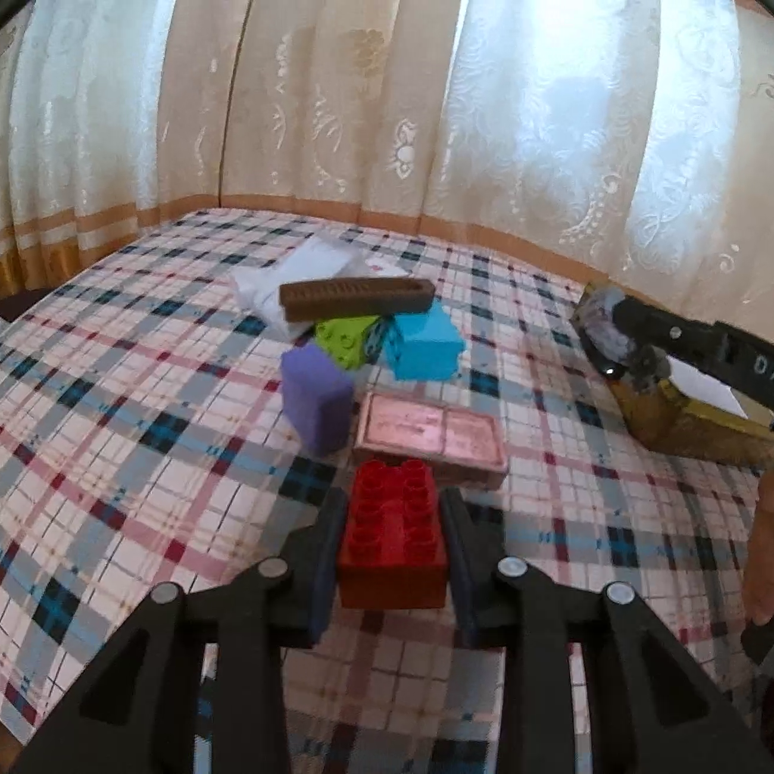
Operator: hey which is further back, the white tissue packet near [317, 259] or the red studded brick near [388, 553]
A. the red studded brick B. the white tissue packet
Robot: B
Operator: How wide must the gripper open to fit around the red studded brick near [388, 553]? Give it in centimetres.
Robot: 2.6 cm
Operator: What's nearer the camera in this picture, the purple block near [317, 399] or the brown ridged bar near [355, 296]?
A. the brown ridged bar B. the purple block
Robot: B
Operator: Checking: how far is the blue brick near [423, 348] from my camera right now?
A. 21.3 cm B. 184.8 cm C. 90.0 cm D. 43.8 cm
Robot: A
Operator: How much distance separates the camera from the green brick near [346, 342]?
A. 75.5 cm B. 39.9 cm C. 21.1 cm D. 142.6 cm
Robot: C
